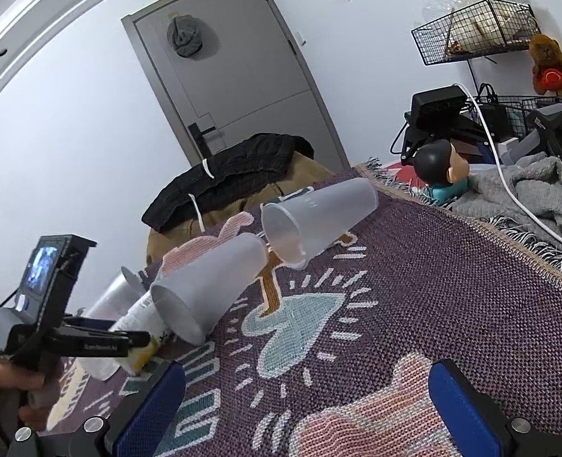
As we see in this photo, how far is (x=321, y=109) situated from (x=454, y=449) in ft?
6.12

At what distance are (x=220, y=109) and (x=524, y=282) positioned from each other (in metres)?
1.75

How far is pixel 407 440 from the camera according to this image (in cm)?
12.1

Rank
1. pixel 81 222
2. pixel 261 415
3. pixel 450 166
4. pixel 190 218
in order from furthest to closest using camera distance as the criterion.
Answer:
pixel 81 222
pixel 190 218
pixel 450 166
pixel 261 415

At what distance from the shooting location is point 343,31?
1041 mm

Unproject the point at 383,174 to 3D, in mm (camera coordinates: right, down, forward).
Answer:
(187, -104, 519)

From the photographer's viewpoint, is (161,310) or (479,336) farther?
(161,310)

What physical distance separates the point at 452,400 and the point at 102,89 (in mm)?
2053

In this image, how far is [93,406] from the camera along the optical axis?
28.2 cm

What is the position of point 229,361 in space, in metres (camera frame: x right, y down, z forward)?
(-0.052, 0.126, 0.260)

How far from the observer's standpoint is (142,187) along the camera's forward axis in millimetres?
1683

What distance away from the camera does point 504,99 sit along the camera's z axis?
19.31 inches

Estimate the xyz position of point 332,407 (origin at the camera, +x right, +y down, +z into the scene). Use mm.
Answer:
(33, 115, 163)

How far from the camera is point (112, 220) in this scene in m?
1.69

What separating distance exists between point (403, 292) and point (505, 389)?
0.417ft

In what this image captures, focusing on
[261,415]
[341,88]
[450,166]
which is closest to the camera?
[261,415]

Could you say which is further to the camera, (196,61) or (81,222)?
(81,222)

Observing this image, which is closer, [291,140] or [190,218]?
[291,140]

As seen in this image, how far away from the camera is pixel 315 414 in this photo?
16.3 cm

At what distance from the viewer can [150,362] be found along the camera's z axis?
315 millimetres

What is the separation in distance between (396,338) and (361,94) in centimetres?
130.0

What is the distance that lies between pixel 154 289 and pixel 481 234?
34.3cm

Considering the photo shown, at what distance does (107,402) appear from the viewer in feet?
0.91
